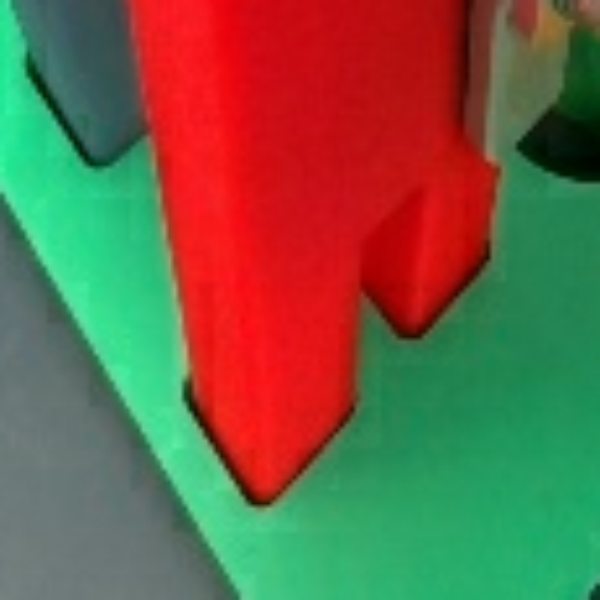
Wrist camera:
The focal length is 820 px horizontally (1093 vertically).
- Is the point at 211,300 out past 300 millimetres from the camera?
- No.
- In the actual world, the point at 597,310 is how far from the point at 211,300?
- Approximately 84 millimetres.
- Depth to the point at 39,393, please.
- Approximately 224 millimetres.
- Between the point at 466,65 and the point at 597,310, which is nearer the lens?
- The point at 466,65.
